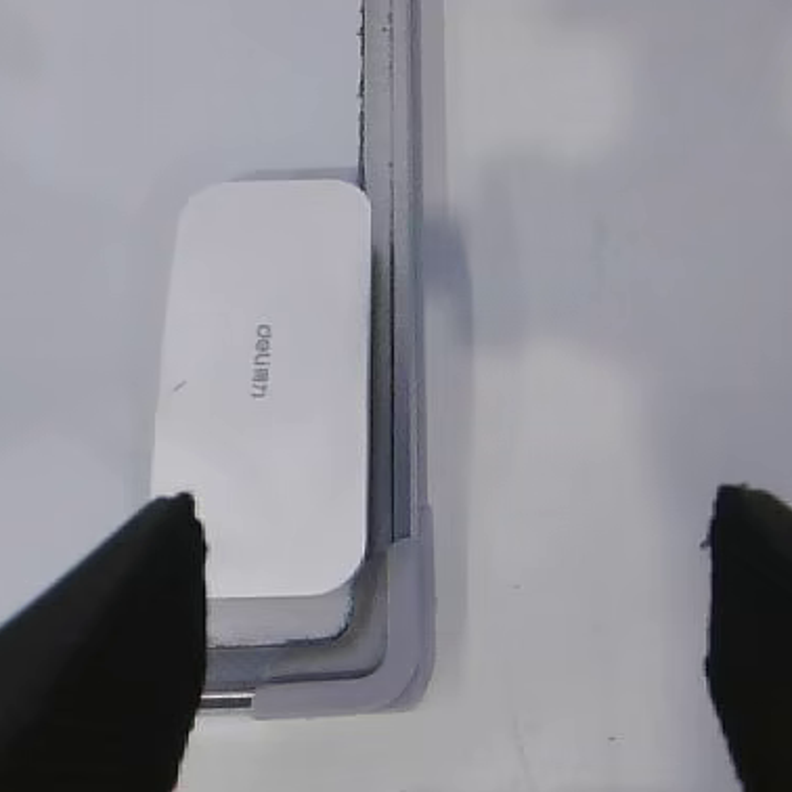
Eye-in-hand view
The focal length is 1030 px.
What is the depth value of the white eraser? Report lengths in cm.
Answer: 30.0 cm
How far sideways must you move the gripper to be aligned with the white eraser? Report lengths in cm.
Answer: 5.2 cm to the left
